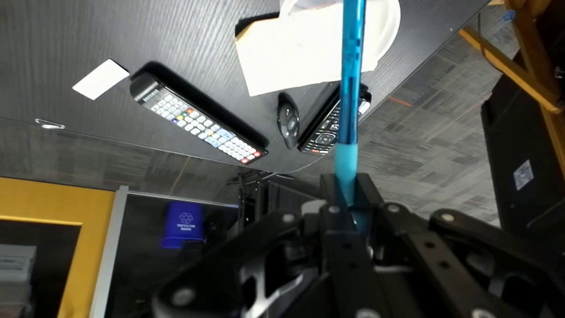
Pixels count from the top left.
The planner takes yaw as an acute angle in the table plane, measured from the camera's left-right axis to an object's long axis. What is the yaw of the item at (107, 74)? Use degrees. about 32 deg
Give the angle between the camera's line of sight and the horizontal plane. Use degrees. about 34 deg
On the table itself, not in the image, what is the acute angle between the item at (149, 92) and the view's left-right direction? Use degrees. about 53 deg
